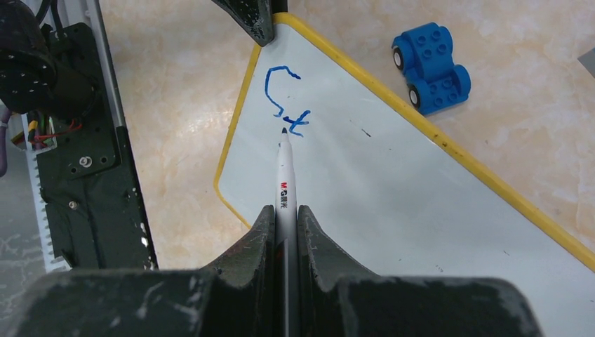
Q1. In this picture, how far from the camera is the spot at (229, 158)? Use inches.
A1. About 11.2 inches

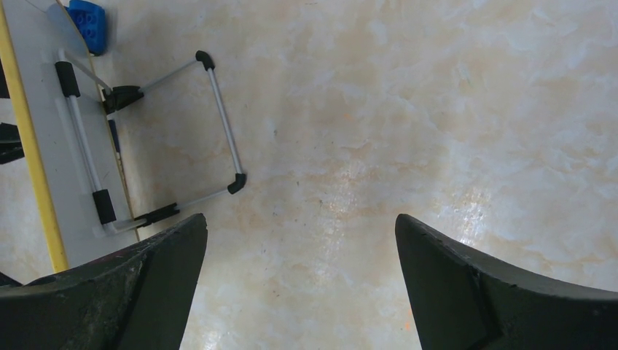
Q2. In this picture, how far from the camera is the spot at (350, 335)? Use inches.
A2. About 12.0 inches

